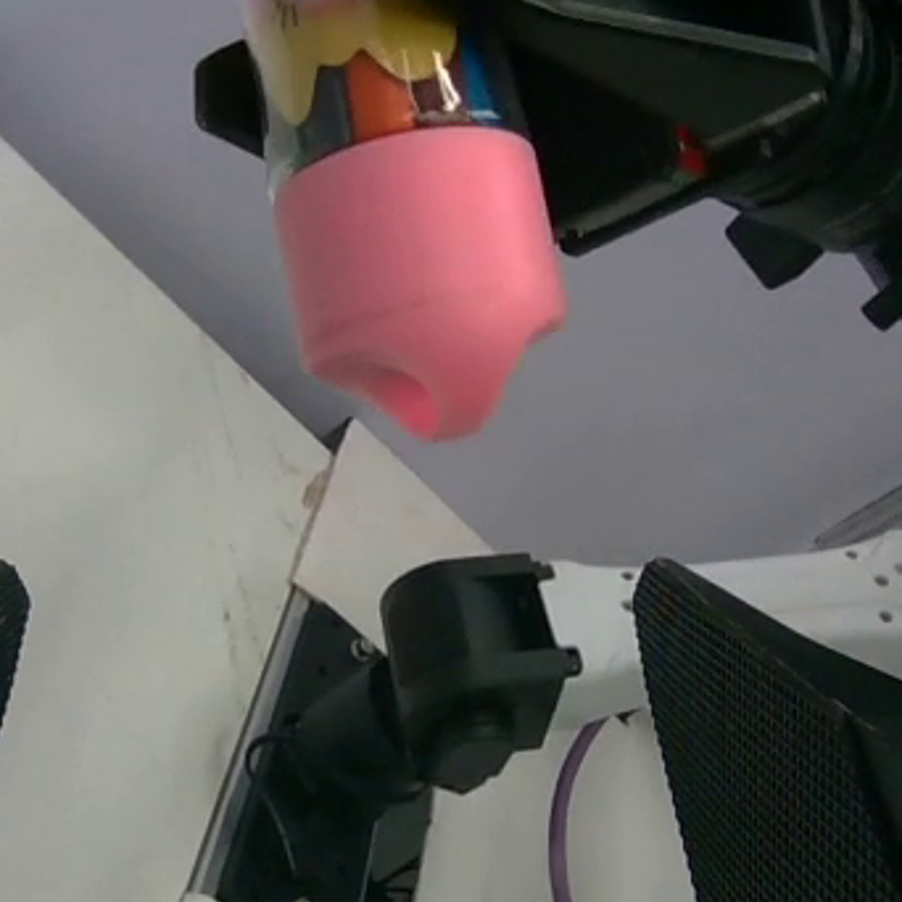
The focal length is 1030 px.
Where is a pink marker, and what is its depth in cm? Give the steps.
Pixel: (412, 220)
Edge pixels: (268, 142), (504, 98)
Span in the image = sqrt((504 - 268)^2 + (142 - 98)^2) = 240 px
Physical span ≈ 3.6 cm
Distance from the camera = focal length * physical span / span in the image = 1030 * 3.6 / 240 = 15.4 cm
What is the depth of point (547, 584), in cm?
45.3
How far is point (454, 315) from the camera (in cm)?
14.3
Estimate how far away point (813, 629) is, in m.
0.440
